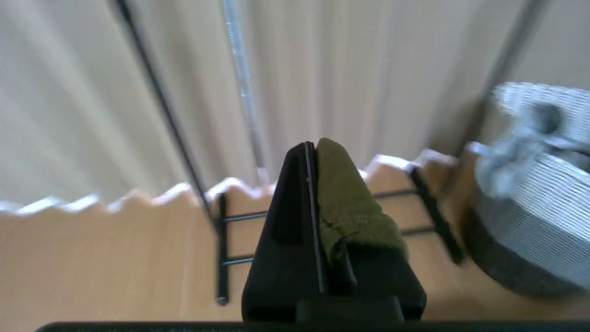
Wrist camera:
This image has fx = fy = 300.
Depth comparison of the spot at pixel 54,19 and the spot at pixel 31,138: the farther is the spot at pixel 31,138.
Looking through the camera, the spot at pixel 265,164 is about 1.07m away.
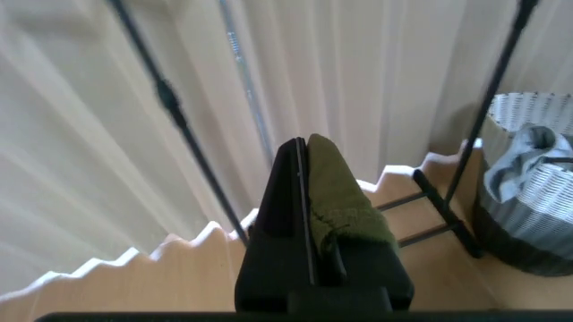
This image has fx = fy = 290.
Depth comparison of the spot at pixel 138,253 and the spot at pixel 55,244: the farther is the spot at pixel 138,253.
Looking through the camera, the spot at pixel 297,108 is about 0.92m away.
